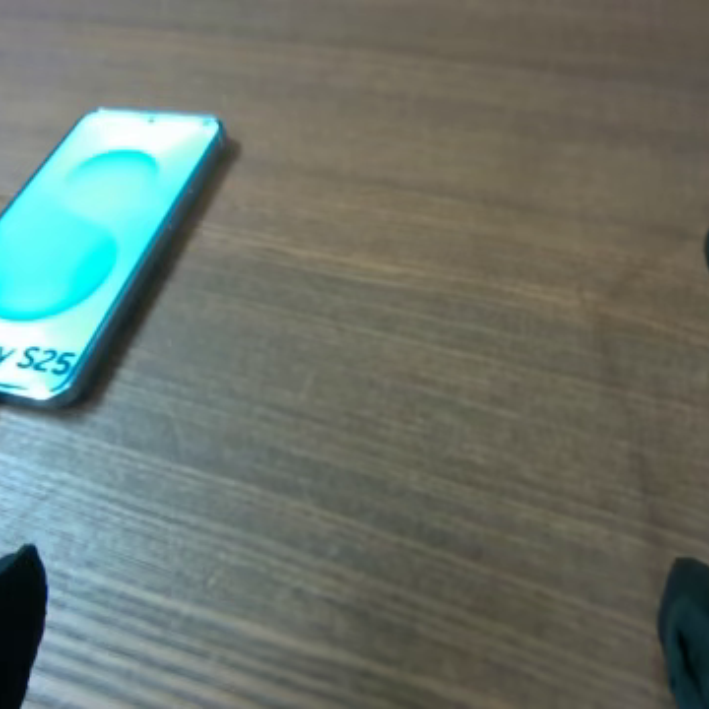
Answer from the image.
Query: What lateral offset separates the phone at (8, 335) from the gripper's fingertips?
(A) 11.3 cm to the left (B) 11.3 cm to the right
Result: (A) 11.3 cm to the left
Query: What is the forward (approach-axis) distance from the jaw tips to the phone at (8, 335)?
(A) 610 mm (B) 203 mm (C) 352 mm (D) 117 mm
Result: (D) 117 mm
